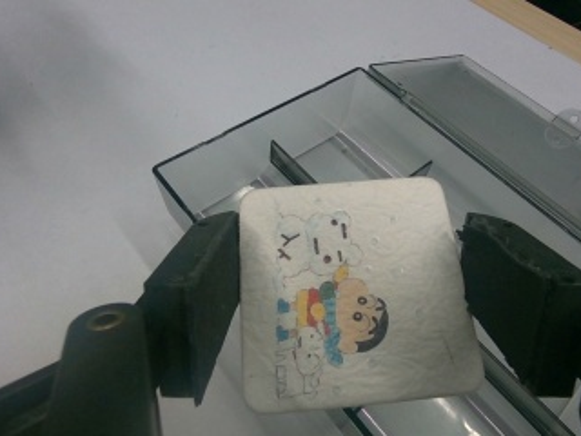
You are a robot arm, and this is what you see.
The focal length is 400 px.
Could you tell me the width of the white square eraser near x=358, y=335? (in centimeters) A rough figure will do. 5
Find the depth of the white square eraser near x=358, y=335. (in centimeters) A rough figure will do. 8
